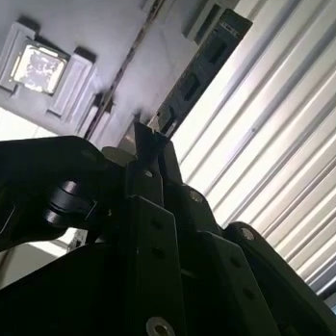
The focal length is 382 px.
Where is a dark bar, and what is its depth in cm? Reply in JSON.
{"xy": [207, 71], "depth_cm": 13.7}
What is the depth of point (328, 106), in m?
0.31
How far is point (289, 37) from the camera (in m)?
0.29
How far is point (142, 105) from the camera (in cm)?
30.8
